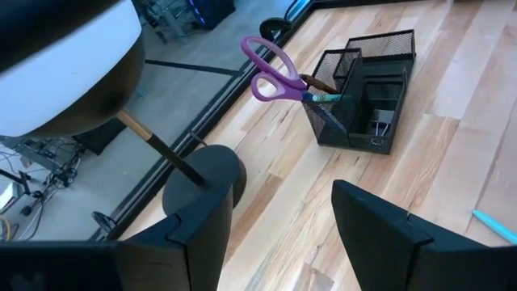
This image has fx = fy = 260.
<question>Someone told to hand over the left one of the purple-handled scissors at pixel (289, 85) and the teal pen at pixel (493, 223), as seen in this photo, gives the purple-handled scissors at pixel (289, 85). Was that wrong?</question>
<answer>no</answer>
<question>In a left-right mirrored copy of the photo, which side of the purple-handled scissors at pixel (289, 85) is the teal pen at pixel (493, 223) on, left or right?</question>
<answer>left</answer>
